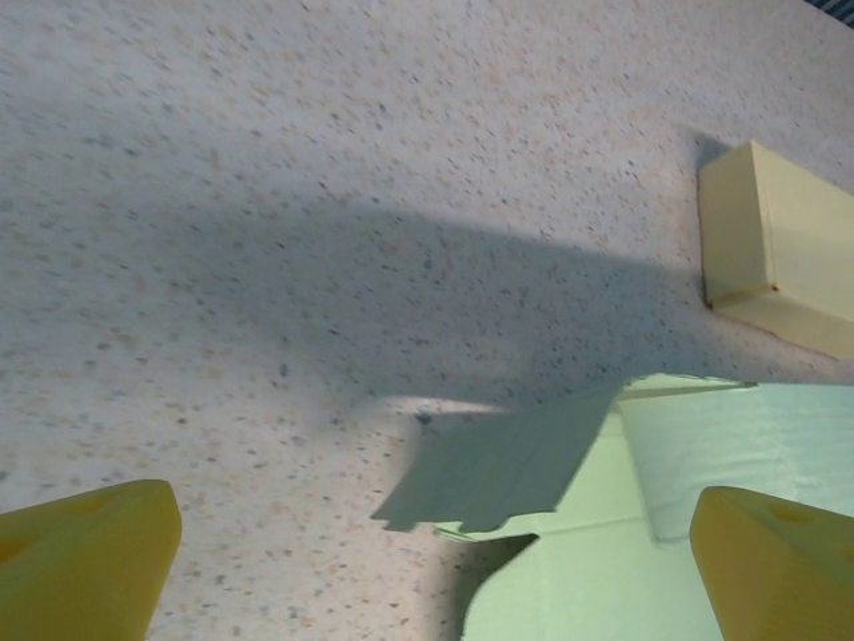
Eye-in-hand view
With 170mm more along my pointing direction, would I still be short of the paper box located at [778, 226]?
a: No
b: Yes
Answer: b
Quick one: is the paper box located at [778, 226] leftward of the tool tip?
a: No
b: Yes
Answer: a
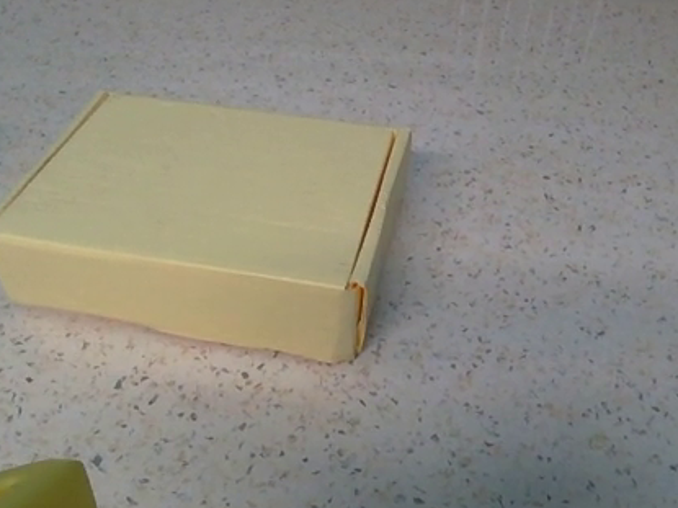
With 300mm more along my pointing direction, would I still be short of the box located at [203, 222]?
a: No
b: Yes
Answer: a
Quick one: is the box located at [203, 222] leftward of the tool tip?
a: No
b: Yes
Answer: b
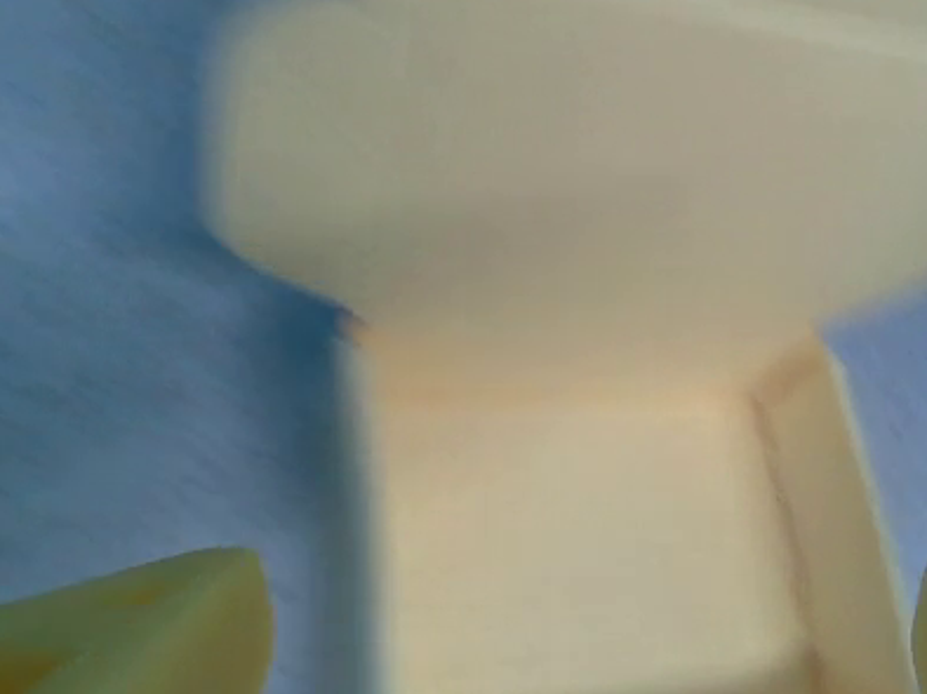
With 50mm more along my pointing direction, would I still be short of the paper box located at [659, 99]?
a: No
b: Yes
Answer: b
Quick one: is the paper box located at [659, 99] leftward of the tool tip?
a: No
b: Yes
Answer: a
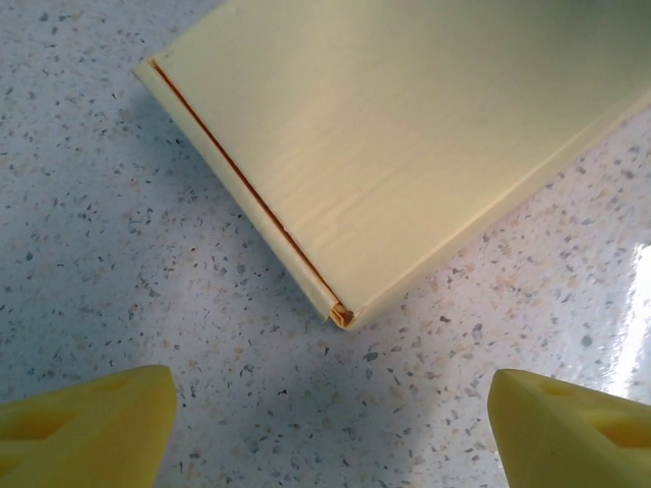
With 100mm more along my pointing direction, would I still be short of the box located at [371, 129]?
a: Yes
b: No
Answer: b
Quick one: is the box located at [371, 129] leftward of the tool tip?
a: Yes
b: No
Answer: b
